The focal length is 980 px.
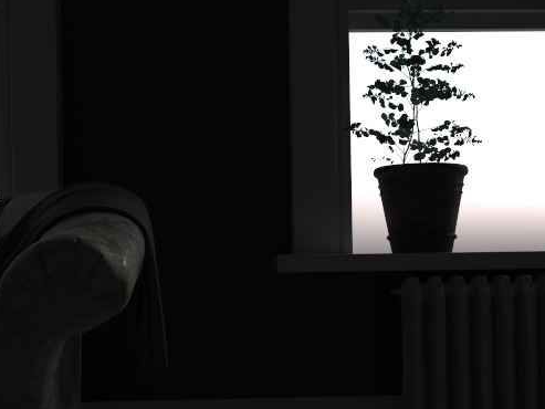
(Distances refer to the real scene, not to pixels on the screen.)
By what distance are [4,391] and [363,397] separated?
6.63ft

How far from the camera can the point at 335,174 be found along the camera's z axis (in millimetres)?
3945

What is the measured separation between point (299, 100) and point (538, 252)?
43.9 inches

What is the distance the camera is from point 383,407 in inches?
158

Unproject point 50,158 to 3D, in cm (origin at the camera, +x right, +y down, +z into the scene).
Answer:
(-88, -18, 389)

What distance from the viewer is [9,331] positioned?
7.62ft

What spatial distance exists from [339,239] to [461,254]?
0.50 meters

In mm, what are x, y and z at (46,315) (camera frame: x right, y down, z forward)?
(-540, 266, 2327)

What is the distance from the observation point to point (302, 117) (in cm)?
395

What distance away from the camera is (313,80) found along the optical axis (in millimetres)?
3966

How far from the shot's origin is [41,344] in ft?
7.62

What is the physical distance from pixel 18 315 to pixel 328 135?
1909 mm

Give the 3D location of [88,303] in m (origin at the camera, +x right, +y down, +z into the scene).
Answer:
(-0.44, 0.24, 2.33)

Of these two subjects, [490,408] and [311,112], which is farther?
[311,112]

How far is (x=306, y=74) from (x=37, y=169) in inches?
44.8

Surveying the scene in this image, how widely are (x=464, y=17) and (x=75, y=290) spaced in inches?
93.8

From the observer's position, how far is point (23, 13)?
3.92m

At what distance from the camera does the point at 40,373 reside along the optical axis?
233 centimetres

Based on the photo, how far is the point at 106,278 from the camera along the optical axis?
2.33 metres
